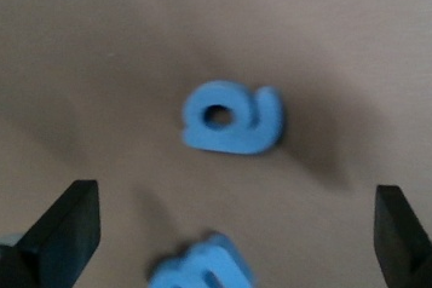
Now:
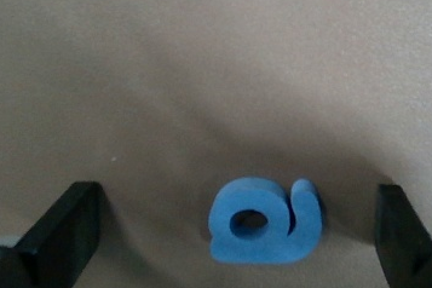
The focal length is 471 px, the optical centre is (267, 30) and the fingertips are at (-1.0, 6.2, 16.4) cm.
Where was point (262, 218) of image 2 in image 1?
[229, 114]
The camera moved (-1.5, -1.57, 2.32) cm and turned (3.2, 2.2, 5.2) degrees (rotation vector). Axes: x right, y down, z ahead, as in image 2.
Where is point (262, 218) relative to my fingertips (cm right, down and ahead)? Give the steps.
In image 1: (229, 114)
Lens distortion: small
With the camera's turn undone = (229, 114) rotated by (-3.2, -2.2, -5.2) degrees = (219, 146)
Parallax in y = 146 - 218 = -72 px
Pixels from centre = 146 - 30 = 116 px
Depth = (focal length * move down - pixels from centre * move ahead) / parallax = (471 * (-1.57) - 116 * 2.32) / (-72) = (-739.47 - 269.12) / (-72) = -1008.59 / (-72) = 14.0 cm
Right of the camera = (x - centre x) * depth / focal length = (262 - 267) * 14.0 / 471 = -0.1 cm
Down from the camera = (y - centre y) * depth / focal length = (218 - 30) * 14.0 / 471 = 5.6 cm
Offset = (right, down, depth) - fingertips = (-0.1, 5.6, 14.0) - (-1.0, 6.2, 16.4) = (0.9, -0.6, -2.4) cm
Between the fingers? yes
